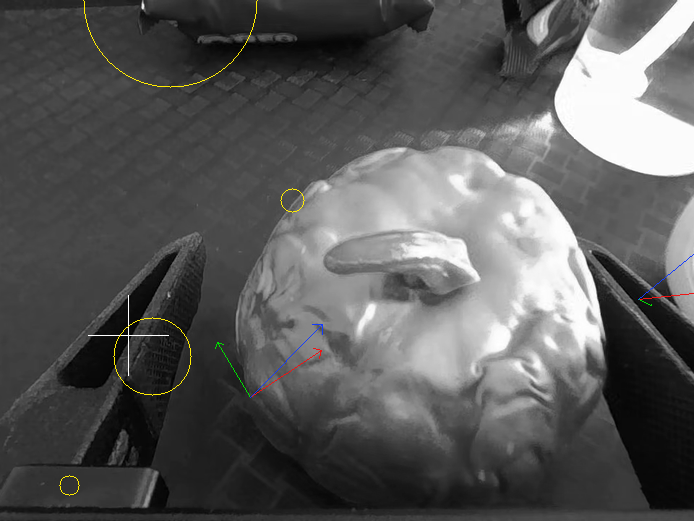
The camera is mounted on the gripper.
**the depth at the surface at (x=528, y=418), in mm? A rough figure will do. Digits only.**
74

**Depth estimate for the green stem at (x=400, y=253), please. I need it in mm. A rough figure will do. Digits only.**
66

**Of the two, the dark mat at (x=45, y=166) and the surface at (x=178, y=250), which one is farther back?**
dark mat at (x=45, y=166)

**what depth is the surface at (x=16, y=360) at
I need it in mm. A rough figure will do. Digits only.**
122

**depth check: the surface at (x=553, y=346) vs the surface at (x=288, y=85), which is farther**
surface at (x=288, y=85)

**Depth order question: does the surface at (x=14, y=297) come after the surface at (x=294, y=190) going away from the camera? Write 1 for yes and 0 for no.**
0

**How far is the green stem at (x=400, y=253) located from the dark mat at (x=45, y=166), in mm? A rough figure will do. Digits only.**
149

